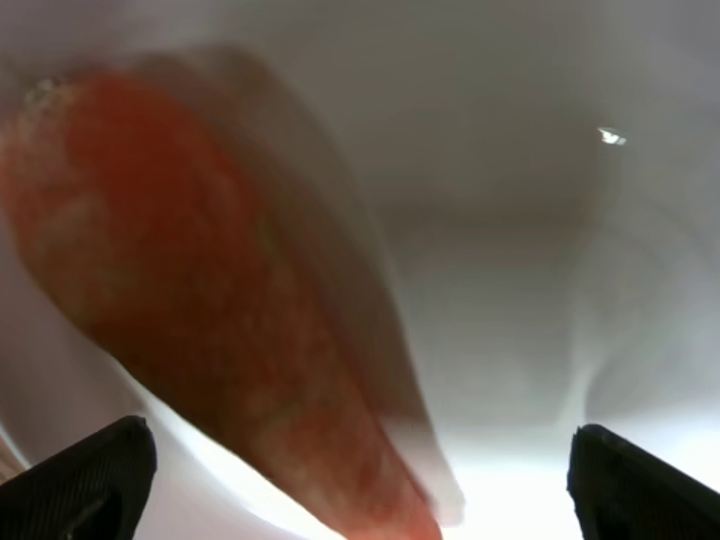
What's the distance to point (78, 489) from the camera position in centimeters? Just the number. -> 7.1
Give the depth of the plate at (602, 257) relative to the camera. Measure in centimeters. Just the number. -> 8.8
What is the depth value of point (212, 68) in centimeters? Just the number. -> 6.9
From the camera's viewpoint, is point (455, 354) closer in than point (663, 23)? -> no
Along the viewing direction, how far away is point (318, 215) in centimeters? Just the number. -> 8.3
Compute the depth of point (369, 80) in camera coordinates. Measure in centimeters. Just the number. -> 7.2
